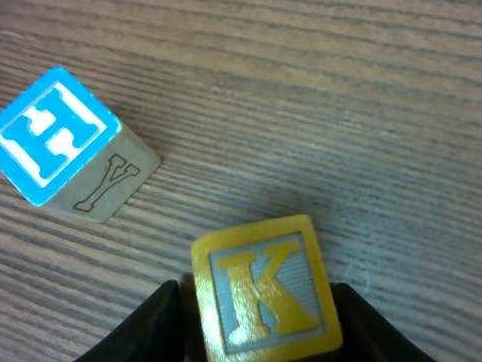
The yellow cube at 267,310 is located 0.022 m from the end effector's fingertips.
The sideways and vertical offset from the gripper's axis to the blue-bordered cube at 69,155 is 0.051 m to the left and 0.042 m up.
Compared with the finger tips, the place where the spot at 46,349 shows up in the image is lower.
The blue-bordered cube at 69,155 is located 0.066 m from the end effector's fingertips.
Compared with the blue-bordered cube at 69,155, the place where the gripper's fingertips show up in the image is lower.
